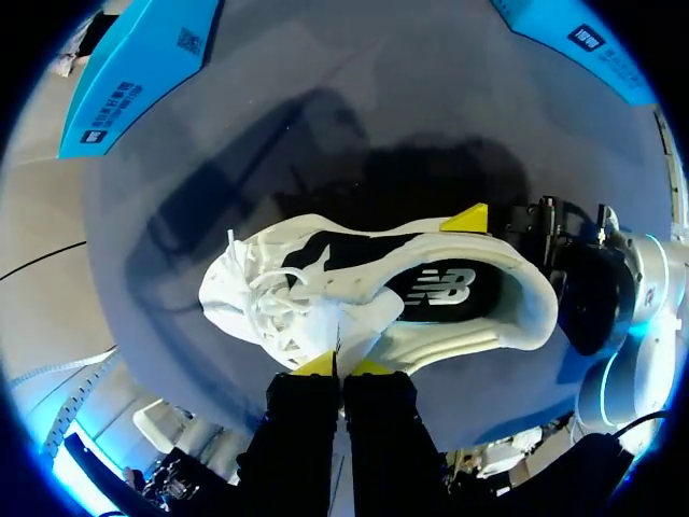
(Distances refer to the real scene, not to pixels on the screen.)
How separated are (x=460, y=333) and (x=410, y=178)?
0.437ft

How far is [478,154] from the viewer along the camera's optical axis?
164 mm

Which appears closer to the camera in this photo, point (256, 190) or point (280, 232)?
point (280, 232)

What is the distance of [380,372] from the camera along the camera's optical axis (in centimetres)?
9.4

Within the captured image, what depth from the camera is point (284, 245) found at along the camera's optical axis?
15.7 cm

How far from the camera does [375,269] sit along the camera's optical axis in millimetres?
102

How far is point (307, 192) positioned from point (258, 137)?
0.081m

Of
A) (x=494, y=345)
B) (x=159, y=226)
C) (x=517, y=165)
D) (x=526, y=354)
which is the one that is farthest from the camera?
(x=159, y=226)

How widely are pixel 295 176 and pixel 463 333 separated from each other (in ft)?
0.636

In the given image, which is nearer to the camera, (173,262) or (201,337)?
(173,262)

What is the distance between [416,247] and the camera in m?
0.118

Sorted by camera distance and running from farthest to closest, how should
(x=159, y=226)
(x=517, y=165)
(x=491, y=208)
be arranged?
(x=159, y=226), (x=517, y=165), (x=491, y=208)

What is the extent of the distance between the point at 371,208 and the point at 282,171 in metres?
0.092

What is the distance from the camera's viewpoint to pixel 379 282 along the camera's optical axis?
0.315 ft

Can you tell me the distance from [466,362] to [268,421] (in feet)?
0.784

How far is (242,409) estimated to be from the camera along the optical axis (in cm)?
31.4

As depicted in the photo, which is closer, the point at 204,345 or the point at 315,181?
the point at 315,181

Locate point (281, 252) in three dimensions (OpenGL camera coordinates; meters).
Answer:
(-0.042, 0.008, -0.152)

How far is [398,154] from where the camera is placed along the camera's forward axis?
7.05 inches

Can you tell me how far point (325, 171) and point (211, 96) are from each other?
189mm

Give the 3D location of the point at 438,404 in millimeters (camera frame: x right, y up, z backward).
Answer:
(128, -187, -242)

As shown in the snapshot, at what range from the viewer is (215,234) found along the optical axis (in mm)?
231

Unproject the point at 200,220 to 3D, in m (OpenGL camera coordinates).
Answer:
(-0.169, 0.052, -0.230)
